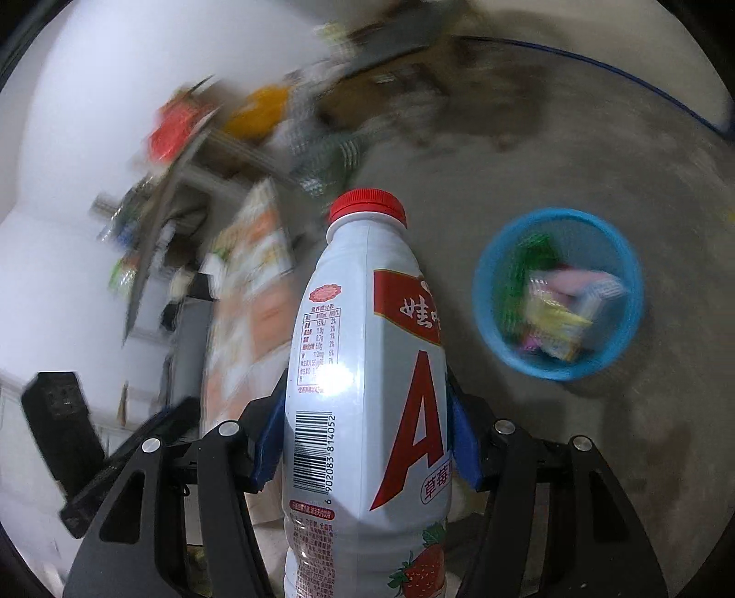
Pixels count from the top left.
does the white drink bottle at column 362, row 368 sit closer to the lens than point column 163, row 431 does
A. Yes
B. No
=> A. Yes
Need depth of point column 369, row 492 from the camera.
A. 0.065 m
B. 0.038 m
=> A. 0.065 m
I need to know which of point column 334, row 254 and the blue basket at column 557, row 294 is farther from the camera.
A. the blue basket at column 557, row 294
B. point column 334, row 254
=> A. the blue basket at column 557, row 294
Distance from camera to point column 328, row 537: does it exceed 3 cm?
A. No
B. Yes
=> B. Yes
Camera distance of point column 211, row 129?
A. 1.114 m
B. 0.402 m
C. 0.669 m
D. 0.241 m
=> A. 1.114 m
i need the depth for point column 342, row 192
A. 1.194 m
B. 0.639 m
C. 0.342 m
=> A. 1.194 m
